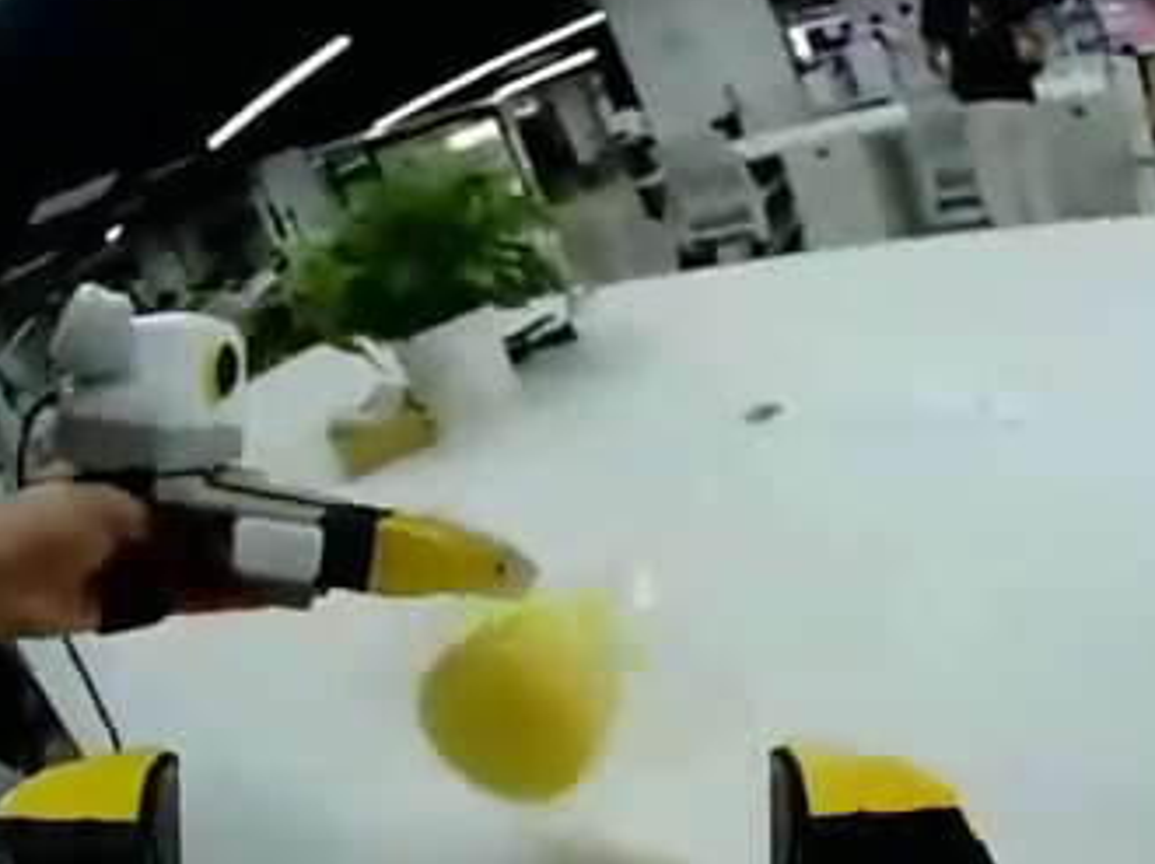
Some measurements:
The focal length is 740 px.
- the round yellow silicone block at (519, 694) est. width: 2.9 in
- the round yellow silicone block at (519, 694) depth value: 10.7 in
